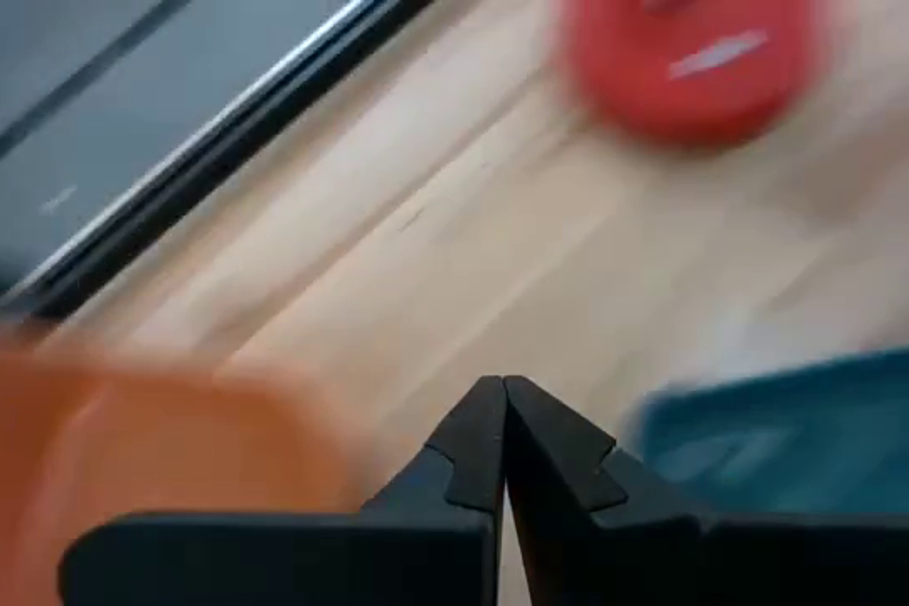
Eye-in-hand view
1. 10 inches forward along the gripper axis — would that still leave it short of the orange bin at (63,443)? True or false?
False
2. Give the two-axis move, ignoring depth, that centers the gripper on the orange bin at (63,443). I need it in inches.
8.8 to the left; 4.5 down
